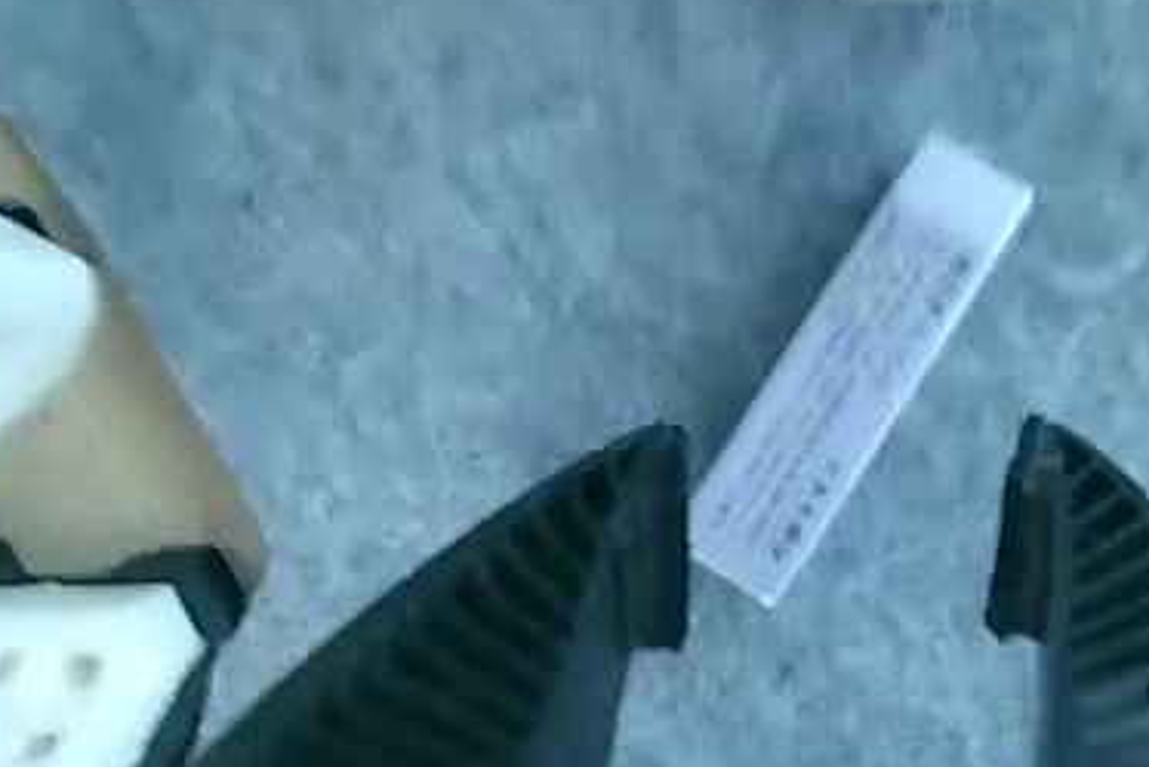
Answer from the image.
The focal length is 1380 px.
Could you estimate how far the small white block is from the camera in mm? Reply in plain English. Close to 169 mm.
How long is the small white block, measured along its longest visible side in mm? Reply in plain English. close to 60 mm
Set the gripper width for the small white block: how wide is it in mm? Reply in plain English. Probably around 16 mm.
